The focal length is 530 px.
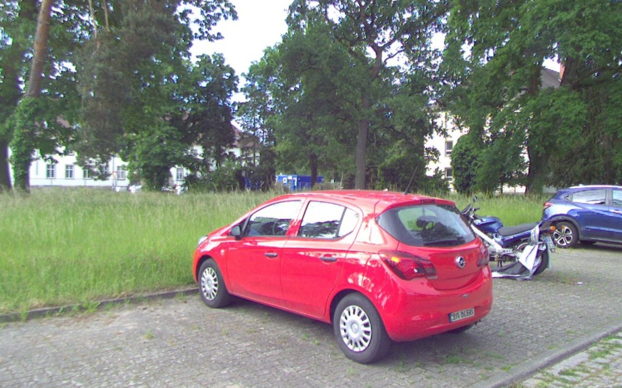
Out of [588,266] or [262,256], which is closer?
[262,256]

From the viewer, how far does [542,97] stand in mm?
32108

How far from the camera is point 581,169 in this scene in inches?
1895

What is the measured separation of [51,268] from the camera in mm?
7235

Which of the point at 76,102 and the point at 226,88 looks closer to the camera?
the point at 76,102

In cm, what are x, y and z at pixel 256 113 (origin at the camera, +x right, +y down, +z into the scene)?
(-547, -771, 5298)

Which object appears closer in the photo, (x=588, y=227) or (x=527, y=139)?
(x=588, y=227)

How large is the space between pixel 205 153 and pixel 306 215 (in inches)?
1833

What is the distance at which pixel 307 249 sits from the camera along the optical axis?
5.27 m

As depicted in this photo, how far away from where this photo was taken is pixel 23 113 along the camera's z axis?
2266 centimetres

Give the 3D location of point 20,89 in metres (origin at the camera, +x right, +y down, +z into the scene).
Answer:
(-14.28, -4.95, 26.08)

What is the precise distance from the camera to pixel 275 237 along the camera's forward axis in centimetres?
572

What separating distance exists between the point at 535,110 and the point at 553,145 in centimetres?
379

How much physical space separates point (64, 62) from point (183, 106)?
93.1 feet

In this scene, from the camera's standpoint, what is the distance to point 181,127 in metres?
54.1

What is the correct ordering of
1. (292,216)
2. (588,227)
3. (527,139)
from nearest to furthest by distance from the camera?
(292,216) → (588,227) → (527,139)

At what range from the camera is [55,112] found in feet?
80.5

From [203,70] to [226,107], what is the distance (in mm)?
4952

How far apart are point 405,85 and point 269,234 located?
23.9 meters

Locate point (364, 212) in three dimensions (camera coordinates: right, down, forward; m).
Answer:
(0.50, 0.16, 4.97)

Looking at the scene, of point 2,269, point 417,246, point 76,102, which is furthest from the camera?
point 76,102

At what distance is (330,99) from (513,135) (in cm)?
1143

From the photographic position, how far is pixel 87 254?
7791 millimetres
